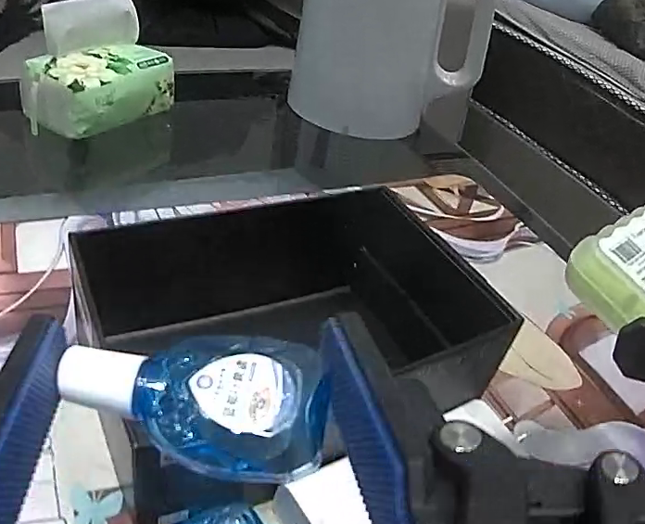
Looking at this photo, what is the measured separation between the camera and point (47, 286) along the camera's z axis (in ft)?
1.00

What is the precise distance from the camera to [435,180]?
501 millimetres

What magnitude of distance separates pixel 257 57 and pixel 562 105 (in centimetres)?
62.2

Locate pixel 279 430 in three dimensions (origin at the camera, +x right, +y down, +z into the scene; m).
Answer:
(-0.007, 0.032, 0.104)

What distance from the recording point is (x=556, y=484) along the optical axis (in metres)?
0.08

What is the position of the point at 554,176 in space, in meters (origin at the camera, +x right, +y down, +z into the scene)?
(0.487, -0.157, 1.104)

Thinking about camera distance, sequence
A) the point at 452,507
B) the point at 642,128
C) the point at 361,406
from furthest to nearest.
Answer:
the point at 642,128, the point at 361,406, the point at 452,507

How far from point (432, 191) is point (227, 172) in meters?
0.17

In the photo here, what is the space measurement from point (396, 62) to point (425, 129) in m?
0.10

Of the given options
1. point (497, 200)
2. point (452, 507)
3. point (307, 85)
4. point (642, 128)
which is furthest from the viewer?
point (642, 128)

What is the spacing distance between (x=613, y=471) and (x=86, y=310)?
192 mm

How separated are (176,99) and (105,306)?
355mm

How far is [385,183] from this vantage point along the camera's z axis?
0.48 meters

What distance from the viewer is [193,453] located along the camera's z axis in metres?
0.10

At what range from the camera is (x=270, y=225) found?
0.29 metres

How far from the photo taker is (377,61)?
51.6 cm

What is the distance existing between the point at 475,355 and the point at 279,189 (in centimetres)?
24.8

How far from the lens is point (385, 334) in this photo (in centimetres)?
32.8

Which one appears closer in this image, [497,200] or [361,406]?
[361,406]

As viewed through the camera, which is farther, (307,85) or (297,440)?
(307,85)

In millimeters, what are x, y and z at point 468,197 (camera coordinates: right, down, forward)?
(129, -53, 485)

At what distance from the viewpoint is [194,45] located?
0.92m
